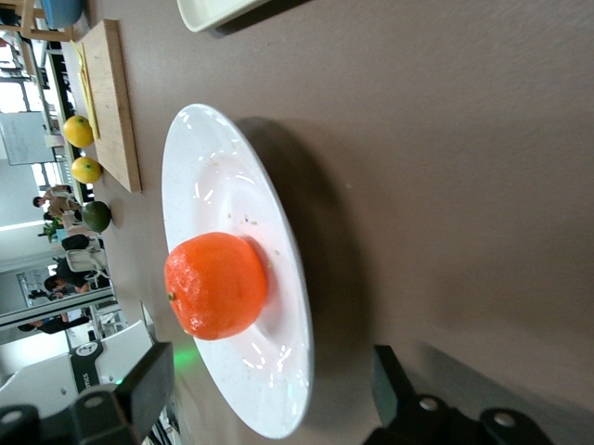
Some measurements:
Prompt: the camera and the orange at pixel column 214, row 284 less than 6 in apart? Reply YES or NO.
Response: NO

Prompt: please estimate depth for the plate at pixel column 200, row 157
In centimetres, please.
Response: Around 25.8 cm

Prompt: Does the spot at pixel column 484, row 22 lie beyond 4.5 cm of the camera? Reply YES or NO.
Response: YES

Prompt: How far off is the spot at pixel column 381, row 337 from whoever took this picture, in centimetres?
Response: Around 17.0 cm

